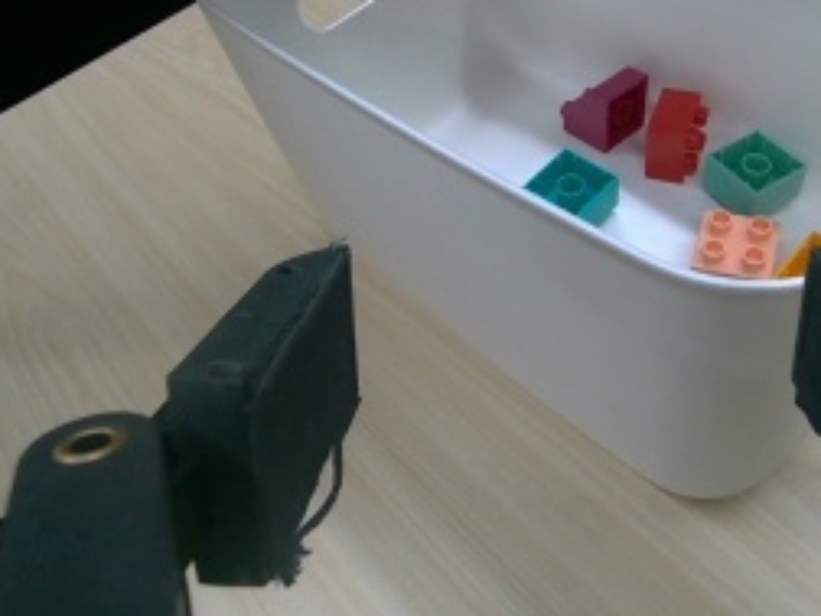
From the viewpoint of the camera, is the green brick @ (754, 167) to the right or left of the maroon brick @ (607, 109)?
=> Right.
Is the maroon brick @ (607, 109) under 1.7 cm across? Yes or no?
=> No.
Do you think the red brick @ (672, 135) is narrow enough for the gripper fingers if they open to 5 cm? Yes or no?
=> Yes.
